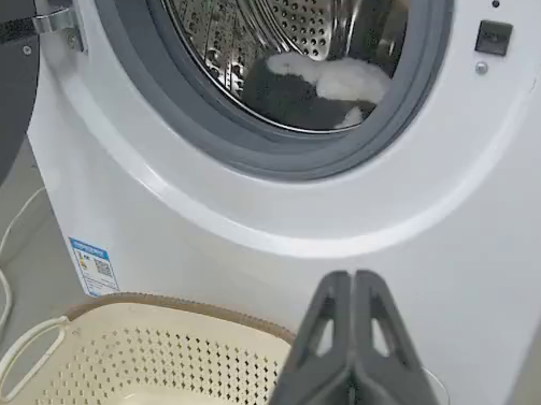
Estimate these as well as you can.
- farther of the spot at 113,283 and the spot at 40,37: The spot at 113,283.
- line length the spot at 276,349 to the spot at 287,168: 21 centimeters.
- the spot at 480,333 range from camera: 47 centimeters.
- the spot at 287,168 range from camera: 52 centimeters.
- the spot at 276,349 depth from viewpoint: 58 centimeters.
- point-to-point distance the spot at 69,375–the spot at 480,333: 46 centimeters.
